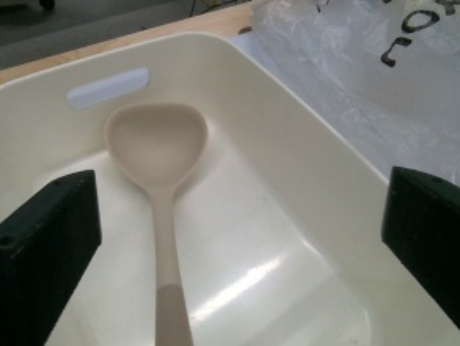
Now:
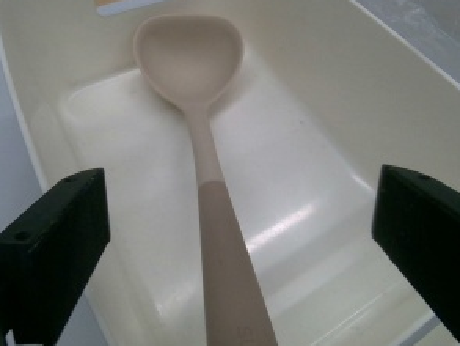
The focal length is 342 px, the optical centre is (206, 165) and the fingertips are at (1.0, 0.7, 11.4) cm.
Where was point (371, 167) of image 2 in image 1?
[326, 241]
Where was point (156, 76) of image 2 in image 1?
[125, 161]
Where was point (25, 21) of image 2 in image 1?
[2, 121]
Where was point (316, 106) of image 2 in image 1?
[276, 183]
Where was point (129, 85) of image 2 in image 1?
[100, 167]
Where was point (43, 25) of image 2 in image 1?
[18, 122]
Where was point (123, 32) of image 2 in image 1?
[95, 120]
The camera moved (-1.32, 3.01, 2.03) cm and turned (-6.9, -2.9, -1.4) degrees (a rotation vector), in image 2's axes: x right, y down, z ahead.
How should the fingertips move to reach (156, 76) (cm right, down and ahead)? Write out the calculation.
In image 1: (125, 161)
Lens distortion: small
Corrected for the turn = (125, 161) rotated by (6.9, 2.9, 1.4) degrees = (143, 118)
Shift in y = 118 − 76 = 42 px
Pixels from centre = 118 − 165 = -47 px
Depth = (focal length × move down − pixels from centre × move ahead) ÷ shift = (342 × 3.01 − (-47) × 2.03) ÷ 42 = (1029.42 − (-95.41)) ÷ 42 = 1124.83 ÷ 42 = 26.8 cm
Right of the camera = (x − centre x) × depth ÷ focal length = (156 − 206) × 26.8 ÷ 342 = -3.9 cm
Down from the camera = (y − centre y) × depth ÷ focal length = (76 − 165) × 26.8 ÷ 342 = -7.0 cm
From the fingertips = (right, down, depth) − fingertips = (-3.9, -7.0, 26.8) − (1.0, 0.7, 11.4) = (-4.9, -7.7, 15.4) cm
Between the fingers? no
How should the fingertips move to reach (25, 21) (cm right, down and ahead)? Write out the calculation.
In image 1: (2, 121)
Lens distortion: small
Corrected for the turn = (2, 121) rotated by (6.9, 2.9, 1.4) degrees = (22, 75)
Shift in y = 75 − 21 = 54 px
Pixels from centre = 75 − 165 = -90 px
Depth = (focal length × move down − pixels from centre × move ahead) ÷ shift = (342 × 3.01 − (-90) × 2.03) ÷ 54 = (1029.42 − (-182.7)) ÷ 54 = 1212.12 ÷ 54 = 22.4 cm
Right of the camera = (x − centre x) × depth ÷ focal length = (25 − 206) × 22.4 ÷ 342 = -11.9 cm
Down from the camera = (y − centre y) × depth ÷ focal length = (21 − 165) × 22.4 ÷ 342 = -9.4 cm
From the fingertips = (right, down, depth) − fingertips = (-11.9, -9.4, 22.4) − (1.0, 0.7, 11.4) = (-12.9, -10.1, 11.0) cm
Between the fingers? no
